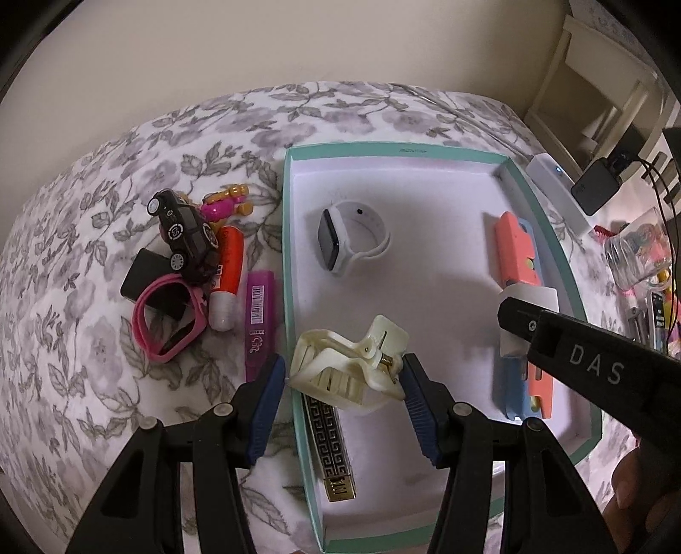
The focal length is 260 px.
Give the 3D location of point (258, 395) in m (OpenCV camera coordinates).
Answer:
(-0.028, 0.036, 0.083)

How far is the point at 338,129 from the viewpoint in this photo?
25.4 cm

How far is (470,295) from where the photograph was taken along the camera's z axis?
181 mm

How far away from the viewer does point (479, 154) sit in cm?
21.4

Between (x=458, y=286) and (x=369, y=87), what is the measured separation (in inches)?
13.10

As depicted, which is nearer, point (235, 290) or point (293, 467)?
point (293, 467)

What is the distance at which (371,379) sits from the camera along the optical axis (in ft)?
0.35

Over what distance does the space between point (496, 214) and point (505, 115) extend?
0.29 m

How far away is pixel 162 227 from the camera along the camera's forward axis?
13.7 cm

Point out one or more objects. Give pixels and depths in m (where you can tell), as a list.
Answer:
- orange tube [227, 277]: 0.167 m
- pink band [166, 318]
- cream hair clip [349, 368]: 0.109 m
- teal box [288, 264]: 0.163 m
- purple pen [259, 320]: 0.164 m
- black-and-gold bar [334, 451]: 0.123 m

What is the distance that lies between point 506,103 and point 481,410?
1.848 ft

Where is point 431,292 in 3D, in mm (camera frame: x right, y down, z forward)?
(66, 0, 181)

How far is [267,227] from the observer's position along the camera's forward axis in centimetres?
20.3

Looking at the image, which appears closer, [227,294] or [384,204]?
[227,294]

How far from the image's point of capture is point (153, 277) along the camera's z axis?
0.15 m

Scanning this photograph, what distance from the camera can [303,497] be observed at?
12.9 centimetres

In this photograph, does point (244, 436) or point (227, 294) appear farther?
point (227, 294)

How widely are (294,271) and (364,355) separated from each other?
3.69 inches
